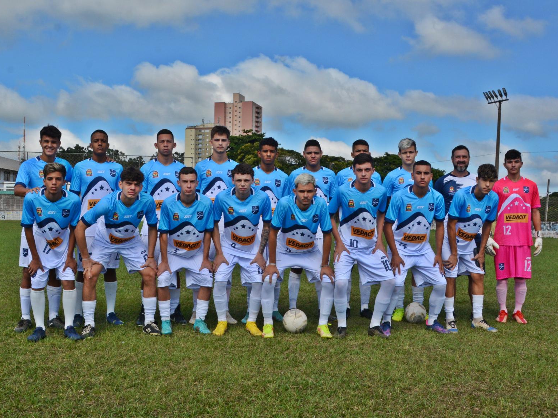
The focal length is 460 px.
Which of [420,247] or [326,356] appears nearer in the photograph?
[326,356]

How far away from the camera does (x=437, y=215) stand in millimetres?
5703

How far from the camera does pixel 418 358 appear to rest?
4.52m

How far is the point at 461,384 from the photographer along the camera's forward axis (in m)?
3.90

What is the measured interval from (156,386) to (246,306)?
3245 millimetres

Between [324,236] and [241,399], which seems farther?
[324,236]

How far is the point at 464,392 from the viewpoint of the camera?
3769 millimetres

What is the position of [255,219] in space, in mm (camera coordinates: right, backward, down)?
(-283, -5553, 131)

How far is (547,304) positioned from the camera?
7.42 metres

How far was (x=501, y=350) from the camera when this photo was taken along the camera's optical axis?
485 cm

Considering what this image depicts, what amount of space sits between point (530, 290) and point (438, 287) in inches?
164

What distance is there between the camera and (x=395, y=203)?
548cm

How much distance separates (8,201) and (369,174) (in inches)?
1200

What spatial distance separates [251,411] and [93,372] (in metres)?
1.55

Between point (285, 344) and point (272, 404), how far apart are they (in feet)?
4.70

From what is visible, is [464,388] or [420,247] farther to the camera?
[420,247]

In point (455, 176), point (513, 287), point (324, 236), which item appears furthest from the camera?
point (513, 287)

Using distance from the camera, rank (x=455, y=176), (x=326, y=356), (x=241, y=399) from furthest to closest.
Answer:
1. (x=455, y=176)
2. (x=326, y=356)
3. (x=241, y=399)

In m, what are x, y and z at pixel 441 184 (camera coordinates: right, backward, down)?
(2.33, -6.58, -0.35)

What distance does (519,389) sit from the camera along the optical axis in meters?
3.85

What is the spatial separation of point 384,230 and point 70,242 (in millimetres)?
3633

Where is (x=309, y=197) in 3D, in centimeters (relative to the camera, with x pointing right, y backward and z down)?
(34, -513, -12)

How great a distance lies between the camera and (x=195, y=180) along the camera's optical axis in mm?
5385
